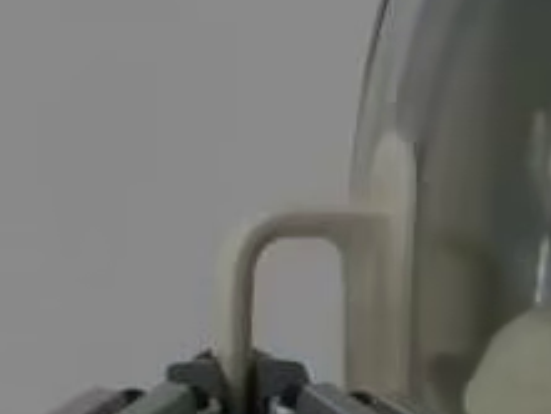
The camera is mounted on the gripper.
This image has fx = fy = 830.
Prompt: Ranking the point at (56, 327) and the point at (532, 387) by distance from the camera, which comes out farther?
Response: The point at (56, 327)

Prompt: What's the distance to the point at (18, 243) from the camera position?
Response: ~514 millimetres

Prompt: what is distance of the point at (203, 283) to the camera
Response: ~531 millimetres

Prompt: Compute the depth of the point at (110, 225) in camera coordinates.
Response: ~521 millimetres

Prompt: What's the distance to the point at (140, 293) from the camera position?
Response: ~525 millimetres

Prompt: What's the distance from my viewpoint to the point at (285, 260)?
Response: ~543 millimetres

